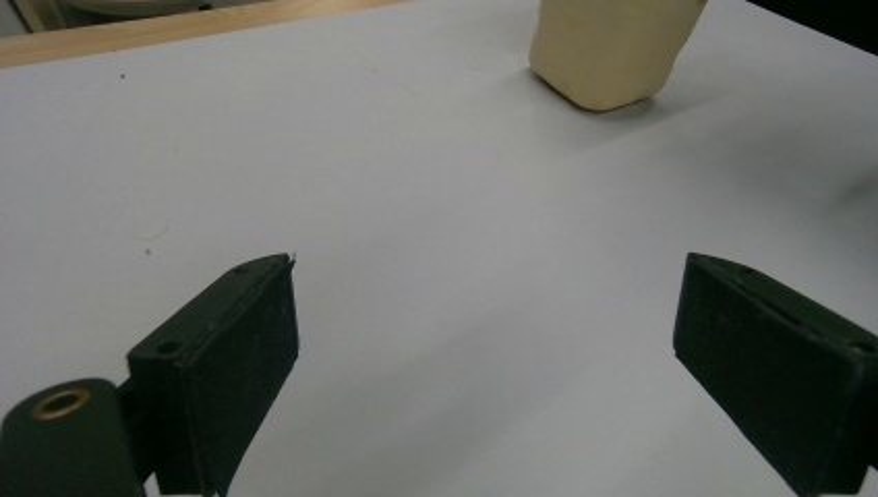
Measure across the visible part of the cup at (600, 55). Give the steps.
Real span ≈ 9.6 cm
Endpoints: (531, 55), (678, 55)
Apparent span = 678 − 531 = 147 px
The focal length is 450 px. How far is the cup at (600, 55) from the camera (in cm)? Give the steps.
Distance = focal length × real span ÷ apparent span = 450 × 9.6 ÷ 147 = 29.4 cm
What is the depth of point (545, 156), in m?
0.27
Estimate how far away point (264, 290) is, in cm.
8.2
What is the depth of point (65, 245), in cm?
20.0
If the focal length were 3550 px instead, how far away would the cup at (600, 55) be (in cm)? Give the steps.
Distance = focal length × real span ÷ apparent span = 3550 × 9.6 ÷ 147 = 231.8 cm
